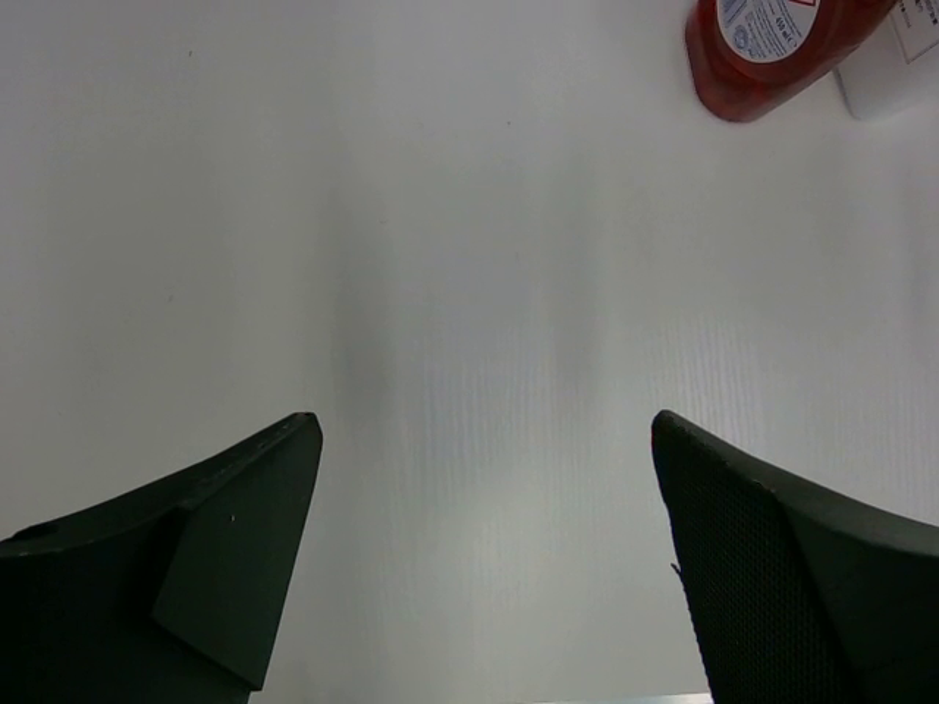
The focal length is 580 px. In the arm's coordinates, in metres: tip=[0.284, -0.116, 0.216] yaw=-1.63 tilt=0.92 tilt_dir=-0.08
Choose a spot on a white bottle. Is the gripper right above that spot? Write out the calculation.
White bottle: pixel (891, 72)
Where the gripper would land: (477, 400)
Offset right in the picture ≈ 0.225 m
Offset up in the picture ≈ 0.179 m
Picture right, in the arm's axes = (cos(yaw), sin(yaw)) = (cos(-1.63), sin(-1.63)) = (-0.059, -0.998)
Picture up, in the arm's axes = (-sin(yaw), cos(yaw)) = (0.998, -0.059)
Move = offset right × picture right + offset up × picture up = 0.225 × (-0.059, -0.998) + 0.179 × (0.998, -0.059) = (0.165, -0.235) m
Target = tip + move = (0.284, -0.116) + (0.165, -0.235) = (0.449, -0.351) m
Length of the move = √(0.165² + (-0.235)²) = 0.287 m
Lined up (within 0.02 m)? 0.287 ≥ 0.02, so no
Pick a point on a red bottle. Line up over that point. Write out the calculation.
Red bottle: pixel (757, 52)
Where the gripper would land: (477, 400)
Offset right in the picture ≈ 0.143 m
Offset up in the picture ≈ 0.178 m
Picture right, in the arm's axes = (cos(yaw), sin(yaw)) = (cos(-1.63), sin(-1.63)) = (-0.059, -0.998)
Picture up, in the arm's axes = (-sin(yaw), cos(yaw)) = (0.998, -0.059)
Move = offset right × picture right + offset up × picture up = 0.143 × (-0.059, -0.998) + 0.178 × (0.998, -0.059) = (0.169, -0.153) m
Target = tip + move = (0.284, -0.116) + (0.169, -0.153) = (0.453, -0.269) m
Length of the move = √(0.169² + (-0.153)²) = 0.228 m
Lined up before the move (within 0.02 m)? 0.228 ≥ 0.02, so no
